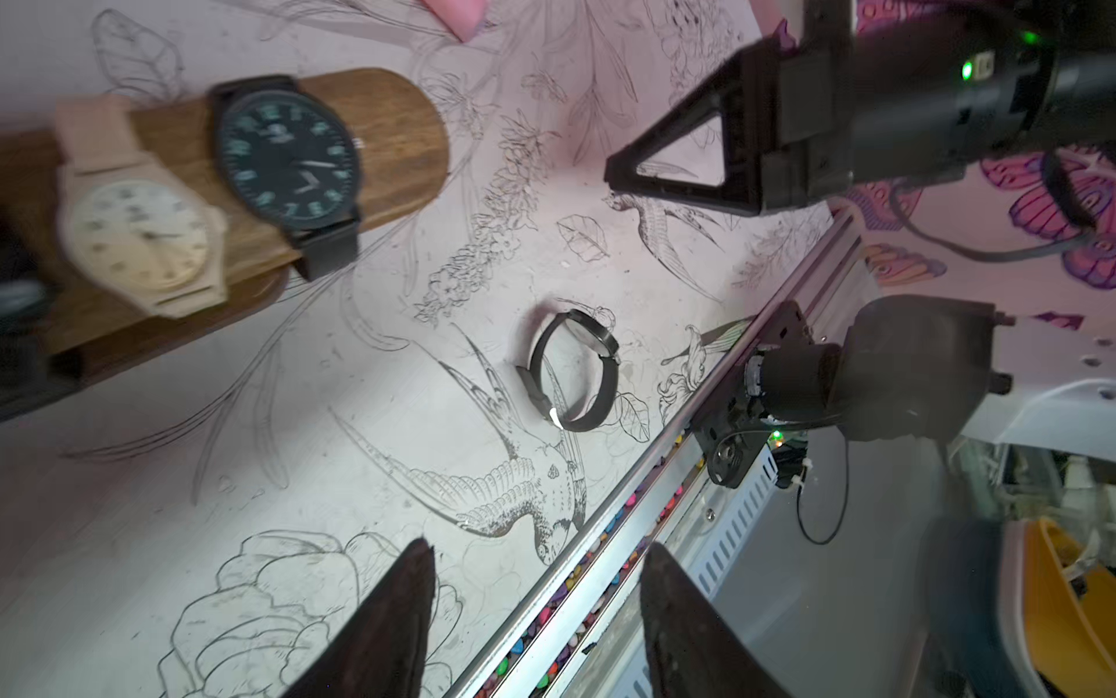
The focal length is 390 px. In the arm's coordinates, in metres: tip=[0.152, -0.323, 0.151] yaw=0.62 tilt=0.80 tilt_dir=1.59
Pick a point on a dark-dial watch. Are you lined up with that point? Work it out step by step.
Dark-dial watch: pixel (287, 163)
Going straight down, the gripper lands at: (412, 478)
Gap right in the image: about -0.063 m
Gap up in the image: about 0.106 m
Image right, in the arm's axes = (cos(yaw), sin(yaw)) = (cos(0.62), sin(0.62)) = (0.814, 0.581)
Image up, in the arm's axes = (-sin(yaw), cos(yaw)) = (-0.581, 0.814)
Move = gap right * image right + gap up * image up = -0.063 * (0.814, 0.581) + 0.106 * (-0.581, 0.814) = (-0.113, 0.050) m
New position = tip + move = (0.152, -0.323) + (-0.113, 0.050) = (0.039, -0.273) m
Distance to move = sqrt((-0.113)^2 + 0.050^2) = 0.124 m
Lined up (within 0.02 m)? 0.124 >= 0.02, so no
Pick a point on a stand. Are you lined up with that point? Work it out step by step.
Stand: pixel (387, 139)
Going straight down, the gripper lands at: (412, 478)
Gap right in the image: about -0.034 m
Gap up in the image: about 0.128 m
Image right, in the arm's axes = (cos(yaw), sin(yaw)) = (cos(0.62), sin(0.62)) = (0.814, 0.581)
Image up, in the arm's axes = (-sin(yaw), cos(yaw)) = (-0.581, 0.814)
Move = gap right * image right + gap up * image up = -0.034 * (0.814, 0.581) + 0.128 * (-0.581, 0.814) = (-0.102, 0.084) m
New position = tip + move = (0.152, -0.323) + (-0.102, 0.084) = (0.050, -0.239) m
Distance to move = sqrt((-0.102)^2 + 0.084^2) = 0.132 m
Lined up (within 0.02 m)? 0.132 >= 0.02, so no
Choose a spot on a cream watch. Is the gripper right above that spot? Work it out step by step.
Cream watch: pixel (142, 242)
Going straight down, the gripper lands at: (412, 478)
Gap right in the image: about -0.094 m
Gap up in the image: about 0.077 m
Image right, in the arm's axes = (cos(yaw), sin(yaw)) = (cos(0.62), sin(0.62)) = (0.814, 0.581)
Image up, in the arm's axes = (-sin(yaw), cos(yaw)) = (-0.581, 0.814)
Move = gap right * image right + gap up * image up = -0.094 * (0.814, 0.581) + 0.077 * (-0.581, 0.814) = (-0.121, 0.008) m
New position = tip + move = (0.152, -0.323) + (-0.121, 0.008) = (0.031, -0.315) m
Distance to move = sqrt((-0.121)^2 + 0.008^2) = 0.121 m
Lined up (within 0.02 m)? 0.121 >= 0.02, so no
